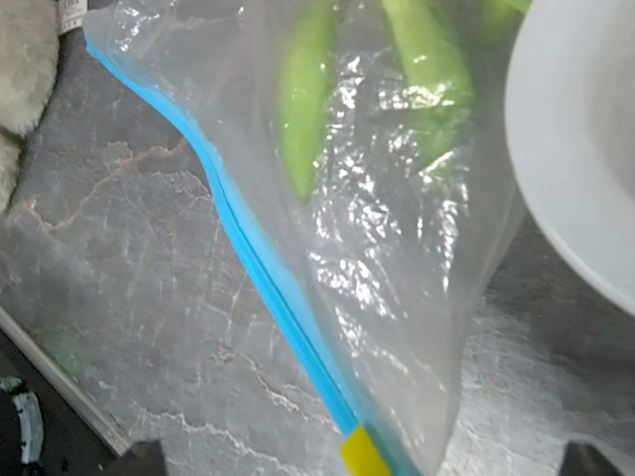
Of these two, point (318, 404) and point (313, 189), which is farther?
point (318, 404)

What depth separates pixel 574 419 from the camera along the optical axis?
0.175 metres

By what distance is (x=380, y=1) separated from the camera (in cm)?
14.2

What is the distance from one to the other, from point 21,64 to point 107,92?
0.059 m

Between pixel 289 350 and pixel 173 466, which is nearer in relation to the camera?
pixel 289 350

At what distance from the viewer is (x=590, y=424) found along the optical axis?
173mm

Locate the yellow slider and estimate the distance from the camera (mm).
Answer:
(366,463), 135 mm

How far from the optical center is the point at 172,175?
0.970 ft

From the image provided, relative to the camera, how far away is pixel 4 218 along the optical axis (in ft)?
1.252

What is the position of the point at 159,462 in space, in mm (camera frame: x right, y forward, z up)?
(-28, 103, -37)

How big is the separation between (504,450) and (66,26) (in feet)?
1.190

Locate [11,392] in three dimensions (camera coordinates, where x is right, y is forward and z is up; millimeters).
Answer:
(-171, 324, -79)

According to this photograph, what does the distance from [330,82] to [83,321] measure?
0.783 ft

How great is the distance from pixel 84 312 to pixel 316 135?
0.755ft

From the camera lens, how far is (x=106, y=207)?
32.4 centimetres

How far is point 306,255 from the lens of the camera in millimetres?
149

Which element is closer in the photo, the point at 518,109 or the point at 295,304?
the point at 518,109

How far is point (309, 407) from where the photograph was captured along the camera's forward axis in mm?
234
